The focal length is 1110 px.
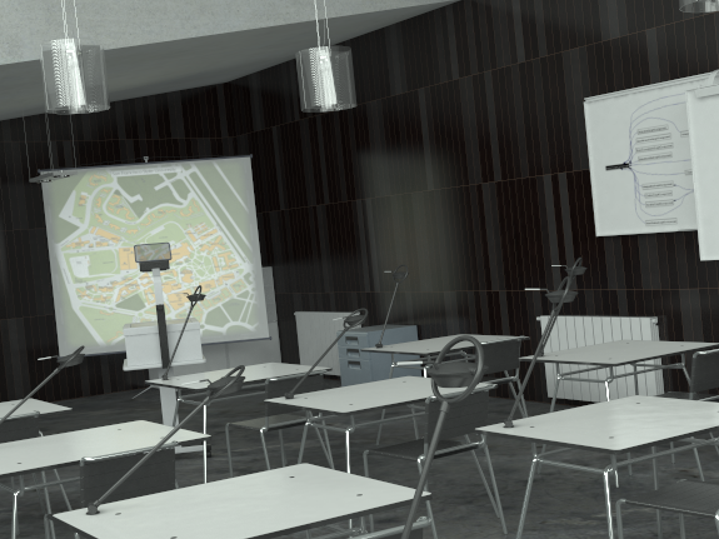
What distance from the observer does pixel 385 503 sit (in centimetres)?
313

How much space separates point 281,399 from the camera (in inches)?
211

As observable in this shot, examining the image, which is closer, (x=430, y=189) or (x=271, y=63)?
(x=430, y=189)

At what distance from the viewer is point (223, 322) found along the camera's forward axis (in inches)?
419

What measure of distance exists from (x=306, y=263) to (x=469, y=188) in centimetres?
264

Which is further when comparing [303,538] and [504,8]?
[504,8]

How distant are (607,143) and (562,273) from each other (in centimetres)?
107

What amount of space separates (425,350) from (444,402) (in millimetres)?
4961

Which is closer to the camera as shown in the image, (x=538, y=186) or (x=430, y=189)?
(x=538, y=186)

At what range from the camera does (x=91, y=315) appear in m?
10.4

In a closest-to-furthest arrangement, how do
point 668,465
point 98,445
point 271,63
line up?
point 98,445
point 668,465
point 271,63

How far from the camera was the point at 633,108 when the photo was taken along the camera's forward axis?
25.2 feet

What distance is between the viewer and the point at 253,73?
38.8 feet

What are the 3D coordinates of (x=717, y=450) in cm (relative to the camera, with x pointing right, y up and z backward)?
(200, -102, -636)

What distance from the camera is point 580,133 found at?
26.7 ft

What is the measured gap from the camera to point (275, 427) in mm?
6051

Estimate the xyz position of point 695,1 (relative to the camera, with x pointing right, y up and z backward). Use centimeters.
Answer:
(144, 115, -485)

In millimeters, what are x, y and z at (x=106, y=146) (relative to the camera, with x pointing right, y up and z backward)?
(-2635, 1279, -11436)

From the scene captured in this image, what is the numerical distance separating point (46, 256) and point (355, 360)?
137 inches

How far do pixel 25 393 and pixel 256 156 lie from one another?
3.46 meters

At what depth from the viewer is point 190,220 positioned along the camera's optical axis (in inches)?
418

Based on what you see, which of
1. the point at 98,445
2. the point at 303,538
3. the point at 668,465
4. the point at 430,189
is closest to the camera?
the point at 98,445

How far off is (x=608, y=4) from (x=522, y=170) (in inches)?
56.5
